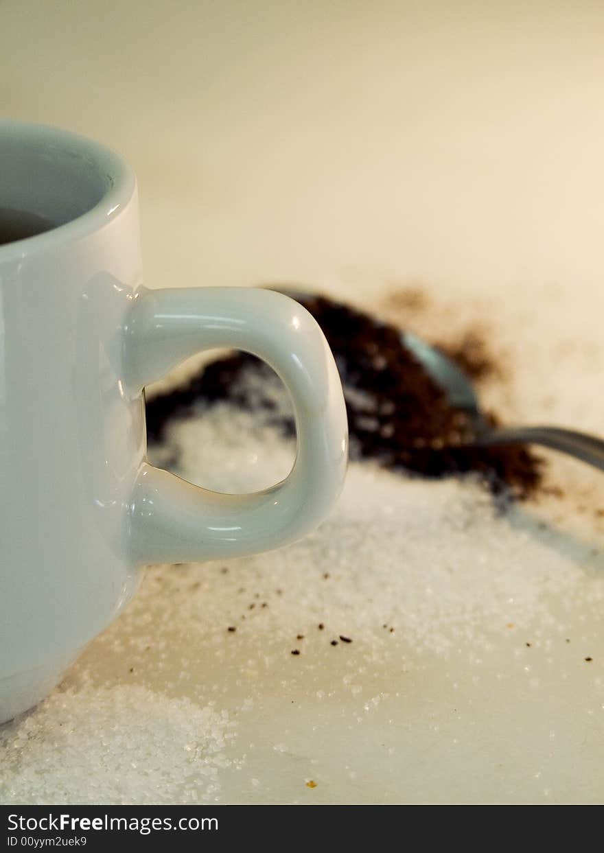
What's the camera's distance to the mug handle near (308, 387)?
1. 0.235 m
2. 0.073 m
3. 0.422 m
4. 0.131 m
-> 1
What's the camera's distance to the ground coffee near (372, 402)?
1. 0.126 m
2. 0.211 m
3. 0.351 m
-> 3
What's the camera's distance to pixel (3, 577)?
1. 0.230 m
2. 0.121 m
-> 1
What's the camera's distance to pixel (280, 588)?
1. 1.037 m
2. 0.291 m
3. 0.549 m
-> 2
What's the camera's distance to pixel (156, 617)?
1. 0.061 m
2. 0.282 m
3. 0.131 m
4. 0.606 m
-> 2
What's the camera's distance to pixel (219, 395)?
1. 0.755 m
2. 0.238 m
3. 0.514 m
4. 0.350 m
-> 4
